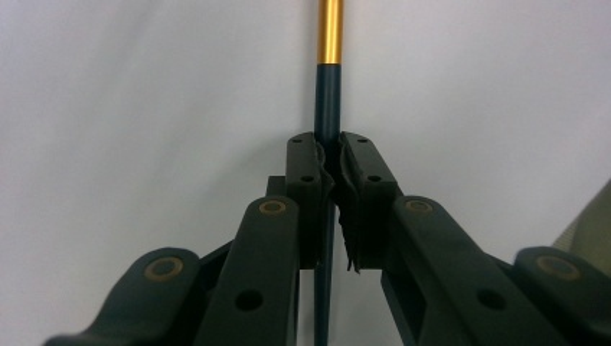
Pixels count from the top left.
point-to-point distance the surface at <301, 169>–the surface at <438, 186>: 6.4 cm
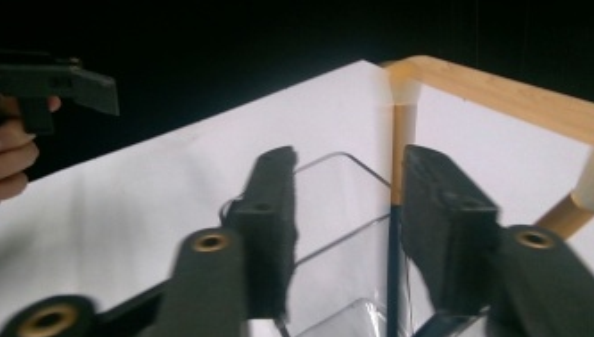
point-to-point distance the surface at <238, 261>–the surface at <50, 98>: 28.9 cm
